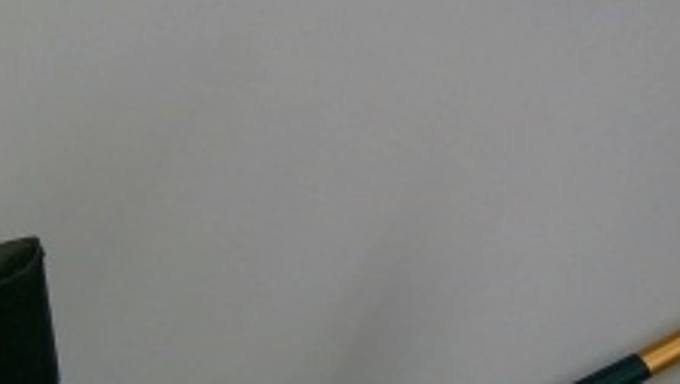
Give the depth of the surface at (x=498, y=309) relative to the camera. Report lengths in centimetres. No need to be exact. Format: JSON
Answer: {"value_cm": 19}
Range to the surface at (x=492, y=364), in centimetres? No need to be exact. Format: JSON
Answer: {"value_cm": 18}
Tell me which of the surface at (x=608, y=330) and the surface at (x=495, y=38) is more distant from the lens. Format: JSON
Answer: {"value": "surface at (x=495, y=38)"}
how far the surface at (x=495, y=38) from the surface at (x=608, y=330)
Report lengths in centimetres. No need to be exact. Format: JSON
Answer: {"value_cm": 10}
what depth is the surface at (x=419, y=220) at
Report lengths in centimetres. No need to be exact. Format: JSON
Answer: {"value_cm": 20}
